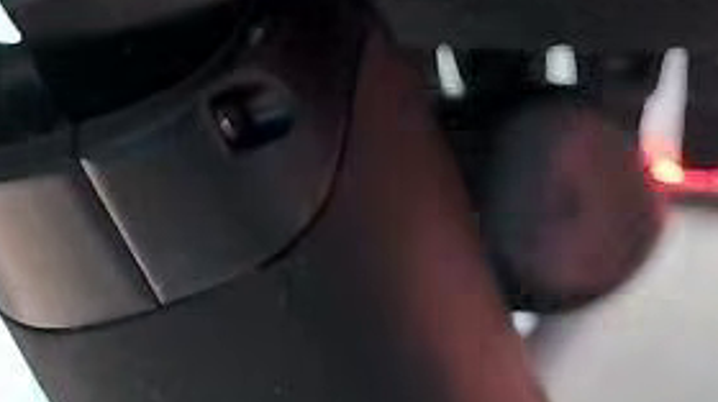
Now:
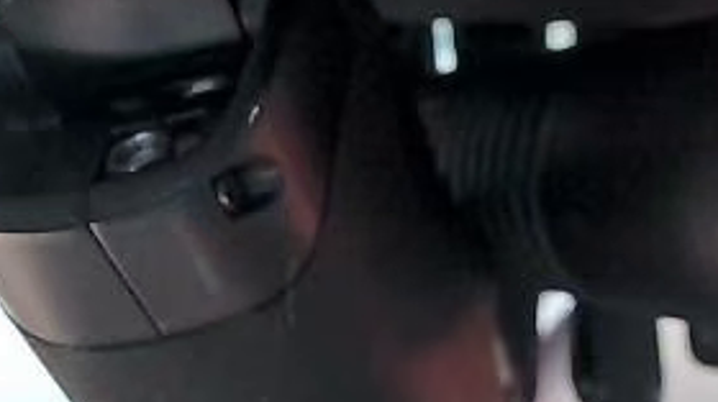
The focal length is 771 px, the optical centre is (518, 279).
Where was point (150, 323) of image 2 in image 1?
on the gripper
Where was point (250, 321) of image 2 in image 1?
on the gripper
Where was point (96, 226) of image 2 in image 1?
on the gripper
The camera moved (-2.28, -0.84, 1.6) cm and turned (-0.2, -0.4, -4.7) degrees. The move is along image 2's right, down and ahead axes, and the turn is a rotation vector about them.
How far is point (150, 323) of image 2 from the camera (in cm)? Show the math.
In image 1: it moves with the camera, so can't triangulate
Depth ≈ 6.4 cm
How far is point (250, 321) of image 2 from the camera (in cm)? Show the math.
In image 1: it moves with the camera, so can't triangulate
Depth ≈ 6.5 cm
